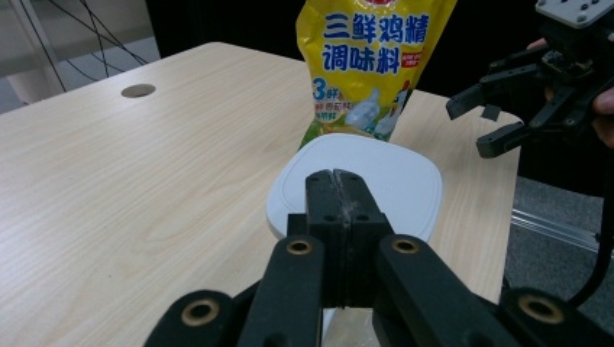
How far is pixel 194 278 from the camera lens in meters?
0.234

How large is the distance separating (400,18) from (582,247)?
47.22 inches

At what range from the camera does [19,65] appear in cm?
130.4

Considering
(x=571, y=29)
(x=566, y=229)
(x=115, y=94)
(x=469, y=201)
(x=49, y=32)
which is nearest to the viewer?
(x=571, y=29)

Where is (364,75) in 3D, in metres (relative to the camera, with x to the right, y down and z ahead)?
(0.050, -0.086, 0.275)

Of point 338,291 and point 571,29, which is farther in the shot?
point 571,29

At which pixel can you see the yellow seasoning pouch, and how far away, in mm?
(369, 65), 271 mm

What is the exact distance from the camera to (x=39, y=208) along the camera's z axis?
0.283m

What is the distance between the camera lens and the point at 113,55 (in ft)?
5.031

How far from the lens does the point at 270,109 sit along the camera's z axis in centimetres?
44.5

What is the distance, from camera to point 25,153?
0.346 m

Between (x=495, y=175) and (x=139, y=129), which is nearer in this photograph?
(x=495, y=175)

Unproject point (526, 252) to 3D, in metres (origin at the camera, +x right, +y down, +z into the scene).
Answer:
(0.720, 0.258, 1.024)

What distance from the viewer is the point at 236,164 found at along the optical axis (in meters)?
0.344

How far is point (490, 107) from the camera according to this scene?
0.460 meters

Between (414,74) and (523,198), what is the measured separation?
120.9cm

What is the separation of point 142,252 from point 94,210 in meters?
0.076

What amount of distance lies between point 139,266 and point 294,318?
23.2cm
